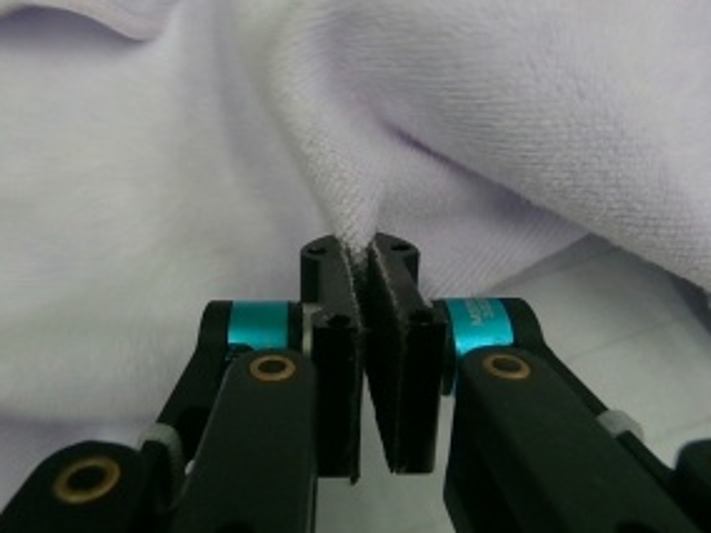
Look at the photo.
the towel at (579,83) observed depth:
12.6 centimetres.
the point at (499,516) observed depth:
6.7 centimetres.
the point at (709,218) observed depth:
13.4 centimetres.
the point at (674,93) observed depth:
14.3 centimetres.
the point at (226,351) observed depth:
8.7 centimetres.
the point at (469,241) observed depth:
16.7 centimetres.
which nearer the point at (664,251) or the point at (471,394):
The point at (471,394).
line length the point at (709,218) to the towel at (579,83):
4.4 centimetres.
